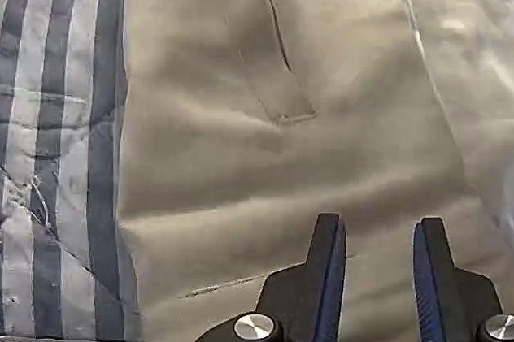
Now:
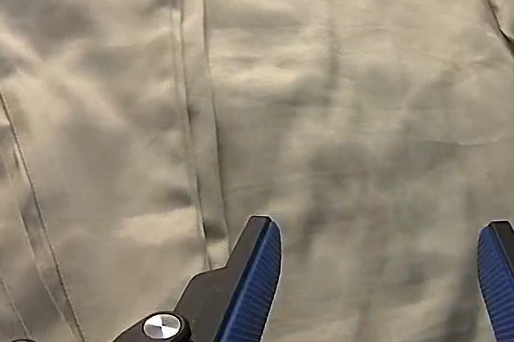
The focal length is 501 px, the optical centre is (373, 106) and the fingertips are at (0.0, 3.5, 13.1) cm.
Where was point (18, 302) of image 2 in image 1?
[233, 32]
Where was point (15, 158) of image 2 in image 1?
out of view
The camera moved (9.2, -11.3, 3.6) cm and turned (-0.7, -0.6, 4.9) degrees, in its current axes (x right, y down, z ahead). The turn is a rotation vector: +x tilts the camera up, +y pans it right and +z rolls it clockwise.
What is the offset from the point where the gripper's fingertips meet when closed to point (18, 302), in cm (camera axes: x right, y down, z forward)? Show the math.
In image 1: (233, 32)
Lens distortion: too large to triangulate
Estimated depth ≈ 15.7 cm
Right of the camera ≈ -14.8 cm
Down from the camera ≈ 8.2 cm
From the fingertips = (right, down, depth) - fingertips = (-14.8, 8.2, 15.7) - (0.0, 3.5, 13.1) = (-14.8, 4.7, 2.6) cm
Between the fingers? no
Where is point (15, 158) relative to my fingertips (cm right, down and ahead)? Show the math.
In image 1: out of view, so can't triangulate
Estimated depth ≈ 18.7 cm
Right of the camera ≈ -16.6 cm
Down from the camera ≈ 2.4 cm
From the fingertips = (right, down, depth) - fingertips = (-16.6, 2.4, 18.7) - (0.0, 3.5, 13.1) = (-16.6, -1.1, 5.6) cm
Between the fingers? no
